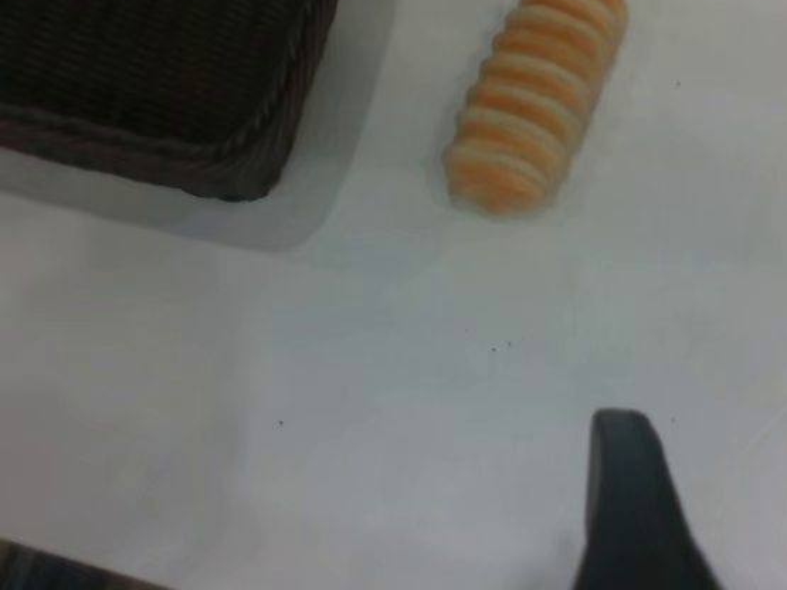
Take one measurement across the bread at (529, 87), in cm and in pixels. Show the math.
Physical span ≈ 6.1 cm
Edge pixels: (482, 66), (590, 114)
Span in pixels = √((590 - 482)² + (114 - 66)²) = 118 px
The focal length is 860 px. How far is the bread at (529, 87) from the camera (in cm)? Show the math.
Depth = focal length × physical span / span in pixels = 860 × 6.1 / 118 = 44.5 cm
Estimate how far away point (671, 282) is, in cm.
44.4
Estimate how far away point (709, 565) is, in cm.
39.9
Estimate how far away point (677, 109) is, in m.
0.476
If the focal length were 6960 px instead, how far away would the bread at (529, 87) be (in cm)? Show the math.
Depth = focal length × physical span / span in pixels = 6960 × 6.1 / 118 = 359.8 cm
